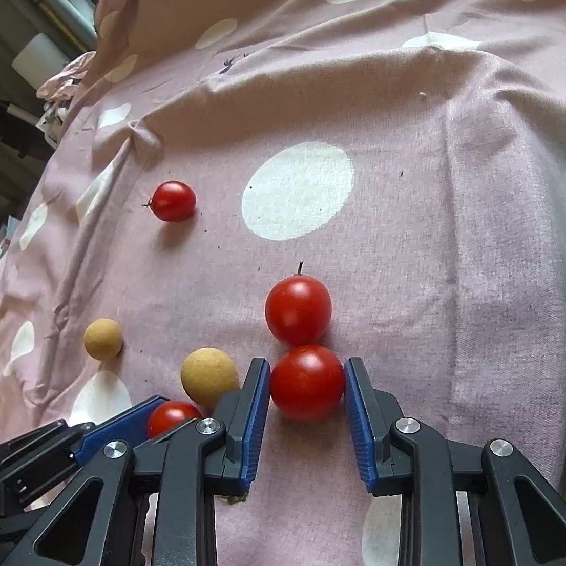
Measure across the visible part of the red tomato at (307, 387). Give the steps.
Physical span ≈ 2.8 cm
Opposite edges: (307, 345), (307, 420)
Span in the image = 420 - 345 = 75 px
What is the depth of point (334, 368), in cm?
11.3
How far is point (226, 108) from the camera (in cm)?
20.0
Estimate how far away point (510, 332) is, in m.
0.090
